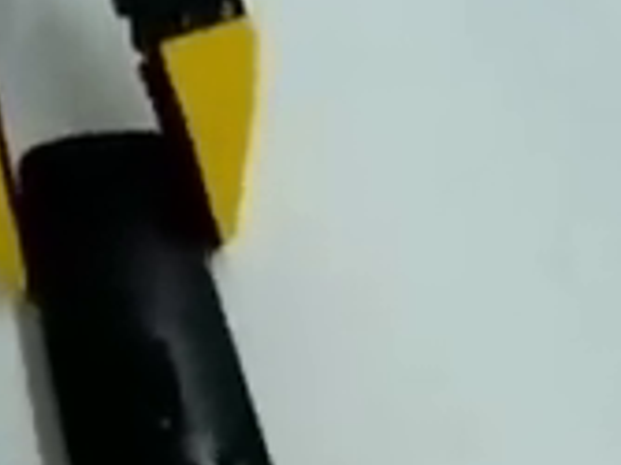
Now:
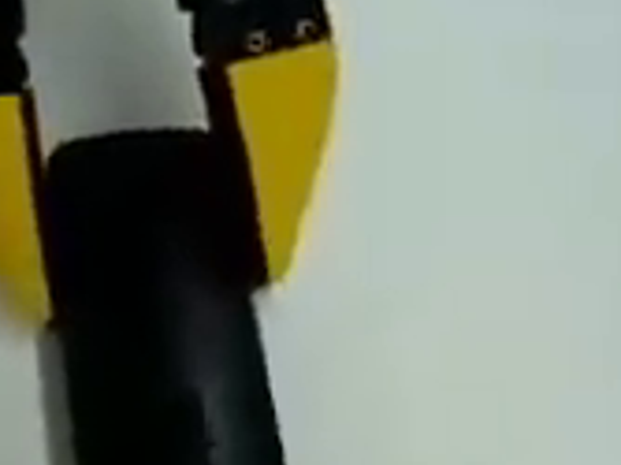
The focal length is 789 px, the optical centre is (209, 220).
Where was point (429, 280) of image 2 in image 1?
[377, 242]
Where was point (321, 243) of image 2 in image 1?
[267, 218]
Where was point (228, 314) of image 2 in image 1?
[188, 273]
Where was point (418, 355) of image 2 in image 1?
[373, 307]
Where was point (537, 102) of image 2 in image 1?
[463, 83]
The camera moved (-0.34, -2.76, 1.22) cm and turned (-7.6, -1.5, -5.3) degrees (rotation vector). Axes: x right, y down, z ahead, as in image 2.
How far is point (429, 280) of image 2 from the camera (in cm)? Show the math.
Match in image 1: (377, 242)
Lens distortion: too large to triangulate
Estimated depth ≈ 16.3 cm
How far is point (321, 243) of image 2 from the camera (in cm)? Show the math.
Match in image 1: (267, 218)
Lens distortion: small
With the camera's turn undone = (267, 218) rotated by (7.6, 1.5, 5.3) degrees = (293, 119)
Shift in y = 119 - 243 = -124 px
Pixels from centre = 119 - 220 = -101 px
Depth = (focal length · move down - pixels from centre · move ahead) / shift = (789 · (-2.76) - (-101) · 1.22) / (-124) = (-2177.64 - (-123.22)) / (-124) = -2054.42 / (-124) = 16.6 cm
